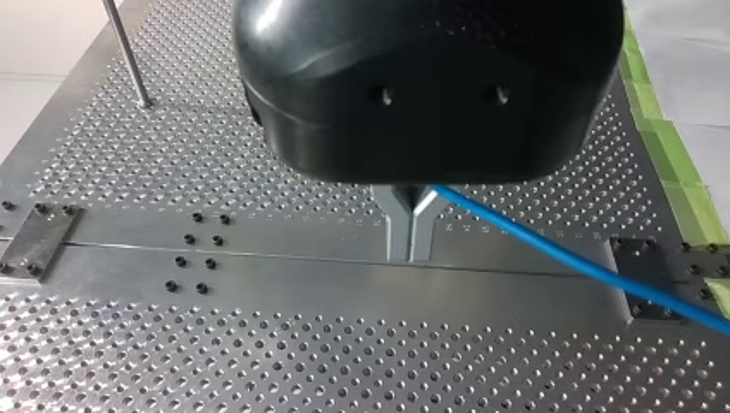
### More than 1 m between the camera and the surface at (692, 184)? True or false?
false

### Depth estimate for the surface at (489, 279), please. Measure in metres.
0.53 m

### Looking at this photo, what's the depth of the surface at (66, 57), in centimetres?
177 cm

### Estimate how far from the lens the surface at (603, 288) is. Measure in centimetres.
53 cm

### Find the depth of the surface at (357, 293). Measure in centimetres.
52 cm

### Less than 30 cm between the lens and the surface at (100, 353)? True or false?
false

